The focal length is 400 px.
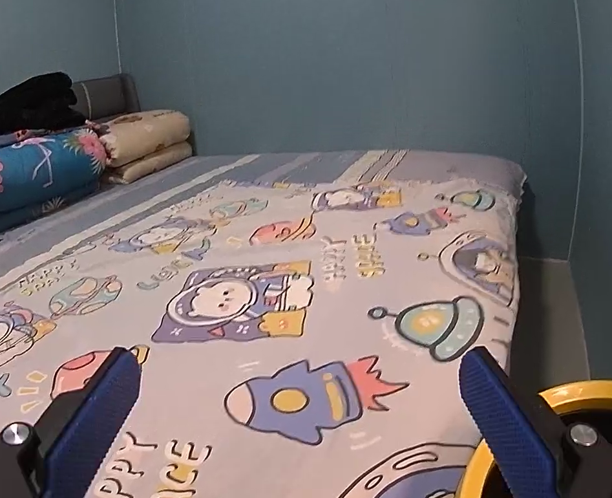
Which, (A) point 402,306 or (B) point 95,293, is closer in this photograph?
(A) point 402,306

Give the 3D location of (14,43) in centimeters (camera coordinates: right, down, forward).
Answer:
(-170.9, -118.8, 162.3)

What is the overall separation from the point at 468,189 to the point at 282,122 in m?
1.189

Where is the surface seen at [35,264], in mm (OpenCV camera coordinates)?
(-772, 51, 948)

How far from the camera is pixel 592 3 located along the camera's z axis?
0.890 m

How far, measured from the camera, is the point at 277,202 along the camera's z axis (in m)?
1.182

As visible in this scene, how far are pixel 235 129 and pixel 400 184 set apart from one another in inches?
49.98

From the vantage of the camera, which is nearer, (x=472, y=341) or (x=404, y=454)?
(x=404, y=454)

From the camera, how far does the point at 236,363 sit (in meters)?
0.527

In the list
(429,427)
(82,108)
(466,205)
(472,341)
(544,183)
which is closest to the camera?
(429,427)

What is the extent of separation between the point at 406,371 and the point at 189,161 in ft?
6.464

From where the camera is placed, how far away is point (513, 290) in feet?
2.141

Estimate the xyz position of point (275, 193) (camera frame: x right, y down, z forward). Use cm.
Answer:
(-9.8, -17.8, 127.2)

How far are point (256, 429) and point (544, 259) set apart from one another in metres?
1.681

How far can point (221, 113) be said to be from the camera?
2132mm

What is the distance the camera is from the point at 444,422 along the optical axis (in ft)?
1.255

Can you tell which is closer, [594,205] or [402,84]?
[594,205]

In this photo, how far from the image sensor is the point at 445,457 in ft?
1.115

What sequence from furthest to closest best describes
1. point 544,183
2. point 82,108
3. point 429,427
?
point 82,108
point 544,183
point 429,427

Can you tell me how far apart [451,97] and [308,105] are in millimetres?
701

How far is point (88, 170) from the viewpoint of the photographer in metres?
1.580

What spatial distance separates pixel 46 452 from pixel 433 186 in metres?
1.171

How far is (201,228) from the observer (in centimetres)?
106.3
